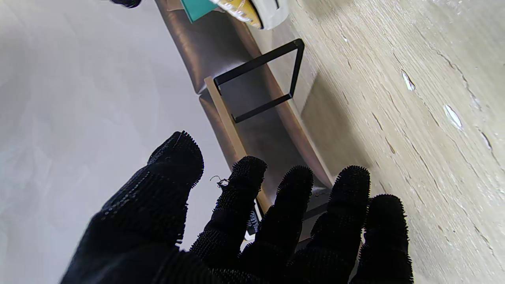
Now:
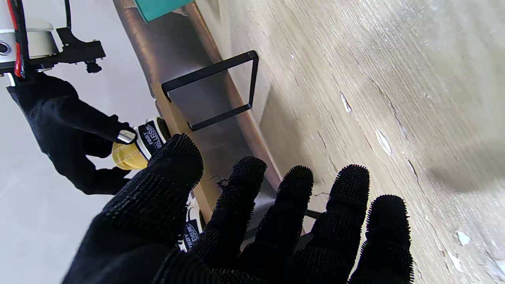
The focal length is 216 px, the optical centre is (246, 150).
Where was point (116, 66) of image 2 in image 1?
[164, 67]
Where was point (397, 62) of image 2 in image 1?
[471, 33]
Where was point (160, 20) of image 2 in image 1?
[201, 19]
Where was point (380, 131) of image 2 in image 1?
[449, 105]
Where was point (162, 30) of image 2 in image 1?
[202, 29]
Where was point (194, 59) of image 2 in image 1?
[234, 55]
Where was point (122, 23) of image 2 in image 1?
[167, 26]
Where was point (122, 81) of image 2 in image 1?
[169, 80]
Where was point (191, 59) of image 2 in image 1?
[231, 55]
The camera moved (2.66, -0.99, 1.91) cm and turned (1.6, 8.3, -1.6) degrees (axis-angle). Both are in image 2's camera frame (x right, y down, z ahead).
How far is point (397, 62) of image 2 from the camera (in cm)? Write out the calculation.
In image 1: (471, 33)
Lens distortion: too large to triangulate
Depth ≈ 11.7 cm
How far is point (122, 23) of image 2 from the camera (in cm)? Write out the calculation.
In image 1: (167, 26)
Lens distortion: small
With the camera's turn undone = (167, 26) rotated by (-1.6, -8.3, 1.6) degrees = (135, 23)
Disparity in x = 135 − 122 = 13 px
Pixels from centre = 135 − 246 = -111 px
Depth = (focal length × move right − pixels from centre × move ahead) ÷ disparity = (216 × 2.66 − (-111) × 1.91) ÷ 13 = (574.56 − (-212.01)) ÷ 13 = 786.57 ÷ 13 = 60.5 cm
